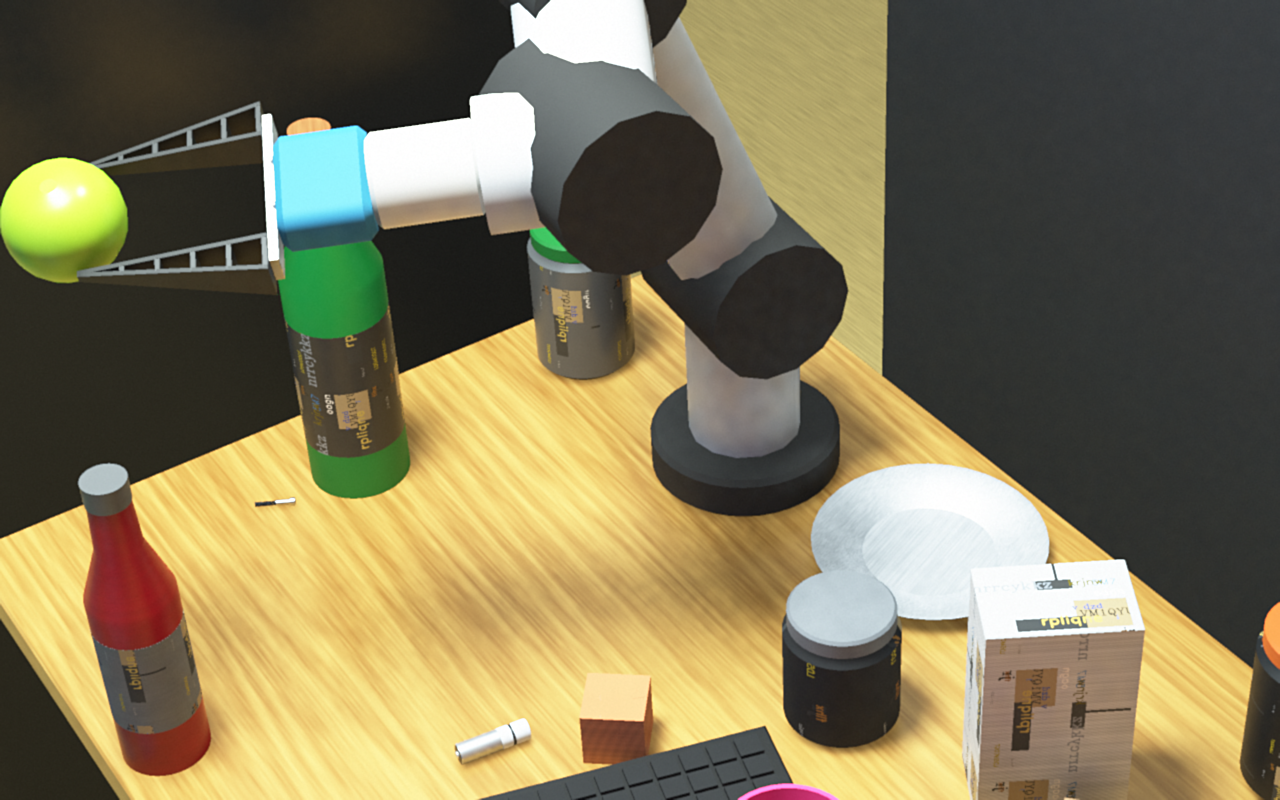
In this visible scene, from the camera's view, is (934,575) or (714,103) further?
(934,575)

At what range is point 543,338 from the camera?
1.910m

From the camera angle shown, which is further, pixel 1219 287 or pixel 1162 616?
pixel 1219 287

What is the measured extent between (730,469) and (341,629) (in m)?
0.305

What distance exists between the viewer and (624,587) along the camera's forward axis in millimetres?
1727

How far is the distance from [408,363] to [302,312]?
1.818 feet

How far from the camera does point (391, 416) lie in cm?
179.4

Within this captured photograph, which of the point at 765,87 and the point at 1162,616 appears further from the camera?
the point at 765,87

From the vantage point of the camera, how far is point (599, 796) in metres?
1.550

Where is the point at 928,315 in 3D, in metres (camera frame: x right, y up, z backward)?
(0.261, 0.076, -2.184)

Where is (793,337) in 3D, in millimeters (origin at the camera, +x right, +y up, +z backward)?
(108, 44, -1705)

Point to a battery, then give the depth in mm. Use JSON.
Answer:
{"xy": [492, 741], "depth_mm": 1595}

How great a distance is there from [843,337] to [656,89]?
2143 millimetres

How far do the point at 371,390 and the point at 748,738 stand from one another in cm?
39.8

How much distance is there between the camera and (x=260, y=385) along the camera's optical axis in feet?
7.177

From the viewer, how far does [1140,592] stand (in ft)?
5.565

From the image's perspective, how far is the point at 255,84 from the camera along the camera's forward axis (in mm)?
2023

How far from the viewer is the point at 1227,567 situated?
1.940m

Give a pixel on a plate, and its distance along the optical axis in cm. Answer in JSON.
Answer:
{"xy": [927, 533], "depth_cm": 175.1}
